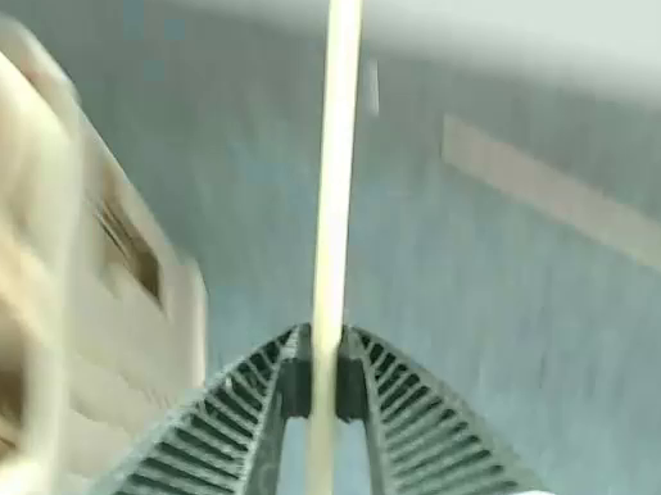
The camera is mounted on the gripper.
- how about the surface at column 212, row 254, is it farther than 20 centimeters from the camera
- Yes.
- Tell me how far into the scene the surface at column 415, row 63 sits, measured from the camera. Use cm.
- Roughly 37.3 centimeters from the viewpoint.
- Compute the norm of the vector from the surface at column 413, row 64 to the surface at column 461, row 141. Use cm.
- Straight line: 6.6 centimeters.
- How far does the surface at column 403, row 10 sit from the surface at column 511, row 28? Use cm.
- Close to 7.2 centimeters.
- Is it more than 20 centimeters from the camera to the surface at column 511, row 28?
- Yes.
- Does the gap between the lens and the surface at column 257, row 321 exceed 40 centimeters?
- No.
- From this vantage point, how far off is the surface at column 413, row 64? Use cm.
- Maybe 37.3 centimeters.
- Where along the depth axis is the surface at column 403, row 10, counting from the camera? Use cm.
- 38.1 centimeters from the camera.
